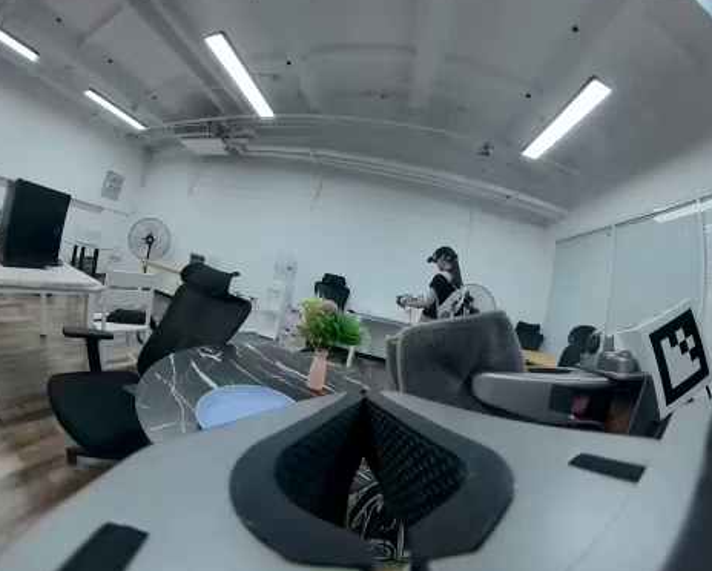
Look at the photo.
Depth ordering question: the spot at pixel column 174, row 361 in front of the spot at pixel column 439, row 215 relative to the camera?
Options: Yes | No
Yes
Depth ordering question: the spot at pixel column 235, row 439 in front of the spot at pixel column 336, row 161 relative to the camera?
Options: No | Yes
Yes
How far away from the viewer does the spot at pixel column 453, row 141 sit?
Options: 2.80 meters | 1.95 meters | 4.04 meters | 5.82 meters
2.80 meters
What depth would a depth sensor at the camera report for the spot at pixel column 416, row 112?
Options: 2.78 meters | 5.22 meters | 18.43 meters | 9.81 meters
2.78 meters
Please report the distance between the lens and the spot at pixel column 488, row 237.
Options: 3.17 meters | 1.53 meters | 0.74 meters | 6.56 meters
3.17 meters
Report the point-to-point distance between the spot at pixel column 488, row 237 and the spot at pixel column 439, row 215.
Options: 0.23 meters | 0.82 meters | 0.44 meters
0.82 meters
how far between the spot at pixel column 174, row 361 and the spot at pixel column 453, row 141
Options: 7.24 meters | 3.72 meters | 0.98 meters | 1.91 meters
3.72 meters
